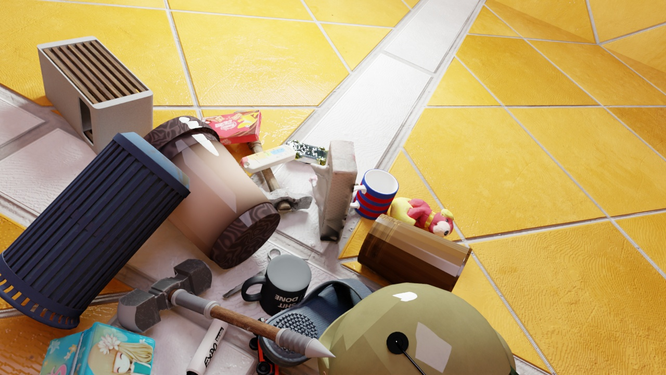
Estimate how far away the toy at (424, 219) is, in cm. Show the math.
Edge pixels: (391, 203), (453, 227)
True size ~ 13.9 cm
Size in the image = sqrt((453 - 391)**2 + (227 - 203)**2) = 66 px
Focal length ~ 480 px
Depth = focal length * true size / size in the image = 480 * 13.9 / 66 = 101.1 cm
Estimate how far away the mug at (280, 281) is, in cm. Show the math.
Edge pixels: (246, 301), (300, 258)
True size ~ 10.9 cm
Size in the image = sqrt((300 - 246)**2 + (301 - 258)**2) = 69 px
Depth = focal length * true size / size in the image = 480 * 10.9 / 69 = 75.8 cm
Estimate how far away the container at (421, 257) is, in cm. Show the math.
Edge pixels: (364, 238), (460, 276)
True size ~ 18.2 cm
Size in the image = sqrt((460 - 364)**2 + (276 - 238)**2) = 103 px
Depth = focal length * true size / size in the image = 480 * 18.2 / 103 = 84.8 cm
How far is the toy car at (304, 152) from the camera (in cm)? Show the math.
Edge pixels: (285, 144), (327, 155)
True size ~ 9.5 cm
Size in the image = sqrt((327 - 285)**2 + (155 - 144)**2) = 43 px
Depth = focal length * true size / size in the image = 480 * 9.5 / 43 = 106.0 cm
